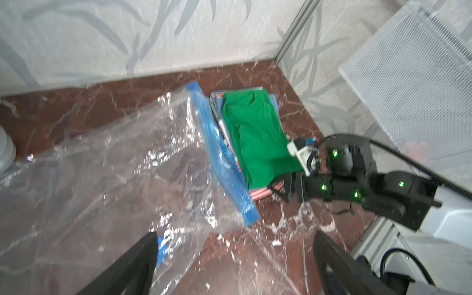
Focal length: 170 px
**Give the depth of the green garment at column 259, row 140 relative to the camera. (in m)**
approx. 0.459m

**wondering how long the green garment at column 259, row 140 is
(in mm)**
approx. 259mm

